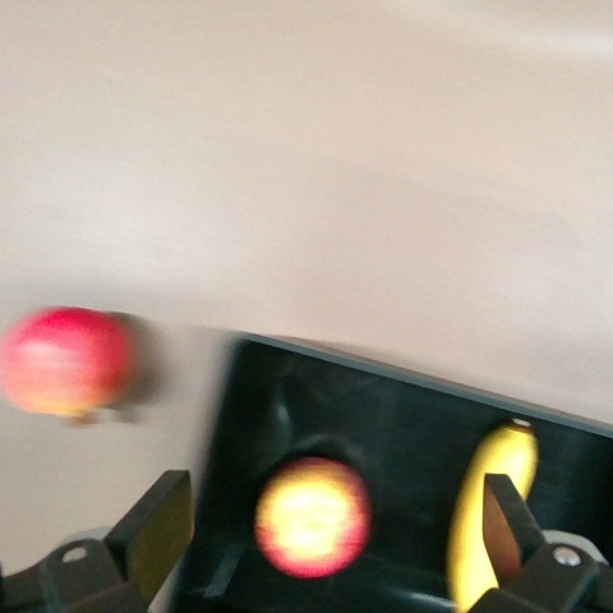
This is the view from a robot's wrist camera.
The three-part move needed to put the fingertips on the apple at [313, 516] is 26 millimetres left, 87 millimetres down and 155 millimetres forward.
